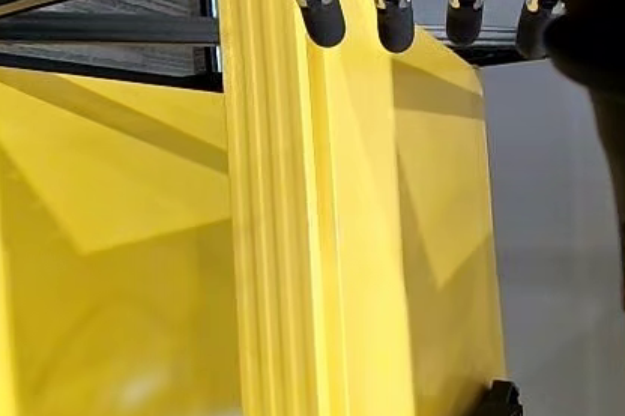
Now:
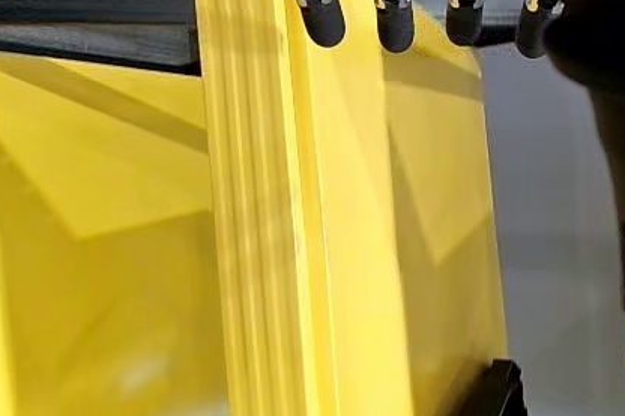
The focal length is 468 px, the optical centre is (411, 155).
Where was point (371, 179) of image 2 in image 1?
[383, 207]
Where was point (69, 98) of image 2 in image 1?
[78, 112]
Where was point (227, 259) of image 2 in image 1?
[246, 288]
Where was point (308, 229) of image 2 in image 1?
[325, 259]
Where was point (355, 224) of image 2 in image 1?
[368, 253]
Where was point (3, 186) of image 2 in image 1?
[12, 200]
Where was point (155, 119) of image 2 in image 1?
[161, 133]
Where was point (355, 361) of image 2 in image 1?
[366, 388]
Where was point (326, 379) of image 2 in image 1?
[340, 407]
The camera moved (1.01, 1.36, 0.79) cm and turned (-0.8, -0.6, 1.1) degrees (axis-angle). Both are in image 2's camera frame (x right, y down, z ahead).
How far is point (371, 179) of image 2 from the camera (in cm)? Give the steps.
In image 1: (383, 207)
Lens distortion: small
Corrected for the turn = (383, 207) rotated by (0.8, 0.6, -1.1) degrees = (389, 201)
Disparity in y = 201 − 179 = 22 px
Pixels from centre = 201 − 155 = 46 px
Depth = (focal length × move down − pixels from centre × move ahead) ÷ disparity = (468 × 1.36 − 46 × 0.79) ÷ 22 = (636.48 − 36.34) ÷ 22 = 600.14 ÷ 22 = 27.3 cm
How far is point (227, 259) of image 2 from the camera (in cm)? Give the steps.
In image 1: (246, 288)
Lens distortion: small
Corrected for the turn = (246, 288) rotated by (0.8, 0.6, -1.1) degrees = (255, 284)
Disparity in x = 255 − 227 = 28 px
Pixels from centre = 255 − 411 = -156 px
Depth = (focal length × move right − pixels from centre × move ahead) ÷ disparity = (468 × 1.01 − (-156) × 0.79) ÷ 28 = (472.68 − (-123.24)) ÷ 28 = 595.92 ÷ 28 = 21.3 cm
